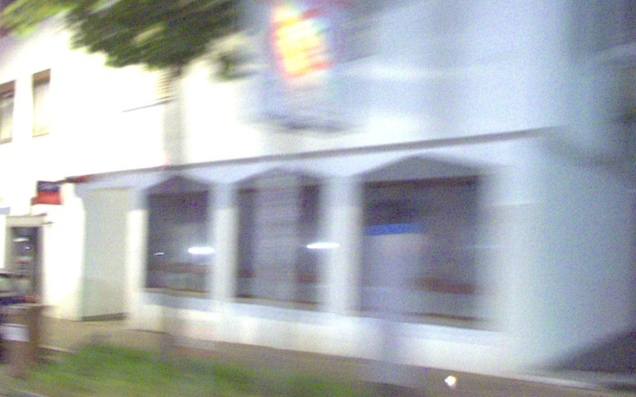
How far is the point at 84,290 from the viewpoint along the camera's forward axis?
1301 cm

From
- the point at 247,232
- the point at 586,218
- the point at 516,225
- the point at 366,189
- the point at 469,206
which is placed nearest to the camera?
the point at 516,225

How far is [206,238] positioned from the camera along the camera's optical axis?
11.2 metres

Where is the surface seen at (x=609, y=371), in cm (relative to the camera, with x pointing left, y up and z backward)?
(-479, -280, -1039)

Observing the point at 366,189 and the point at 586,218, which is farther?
the point at 586,218

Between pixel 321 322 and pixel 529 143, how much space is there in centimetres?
381

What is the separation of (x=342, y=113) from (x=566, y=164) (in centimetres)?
404

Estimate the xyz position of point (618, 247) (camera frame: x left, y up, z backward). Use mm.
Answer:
(-5398, -898, -11549)

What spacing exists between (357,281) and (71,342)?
535cm

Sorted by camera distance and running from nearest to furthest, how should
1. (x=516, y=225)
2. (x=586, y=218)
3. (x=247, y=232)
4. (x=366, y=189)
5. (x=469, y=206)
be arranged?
(x=516, y=225) < (x=469, y=206) < (x=366, y=189) < (x=586, y=218) < (x=247, y=232)

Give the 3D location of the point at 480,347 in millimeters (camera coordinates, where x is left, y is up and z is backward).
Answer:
(-2020, -1827, -7712)

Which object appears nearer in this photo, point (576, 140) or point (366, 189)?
point (576, 140)

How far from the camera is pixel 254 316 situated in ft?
32.6

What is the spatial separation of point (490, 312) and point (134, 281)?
30.6 feet

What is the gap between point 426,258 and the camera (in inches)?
341

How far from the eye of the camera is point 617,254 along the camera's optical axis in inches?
452

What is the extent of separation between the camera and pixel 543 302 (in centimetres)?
781

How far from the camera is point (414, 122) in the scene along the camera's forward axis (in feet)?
25.7

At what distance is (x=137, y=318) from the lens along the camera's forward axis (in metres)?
11.6

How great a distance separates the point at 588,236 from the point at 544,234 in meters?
2.25

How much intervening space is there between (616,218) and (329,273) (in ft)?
18.6

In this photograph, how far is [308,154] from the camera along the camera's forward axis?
8912 millimetres

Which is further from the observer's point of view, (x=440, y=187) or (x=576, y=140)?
(x=440, y=187)
